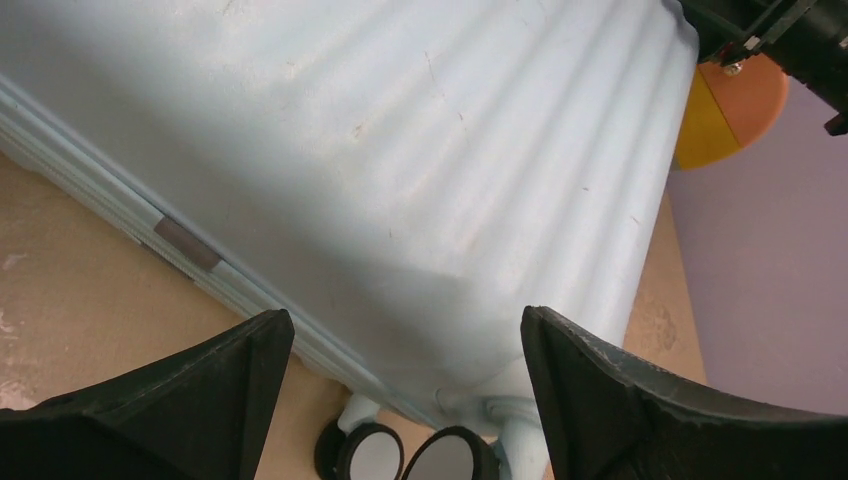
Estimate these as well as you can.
A scanner reads this picture one horizontal line at a time, beginning with the bottom line. Which of the luggage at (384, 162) or the wheel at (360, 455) does it reach first?
Answer: The wheel
Reading the picture as a north-up map, is the luggage further north than the wheel?
Answer: Yes
Should the gripper head left in the camera's view if it wants to get sideways closer to the wheel?
Answer: Yes
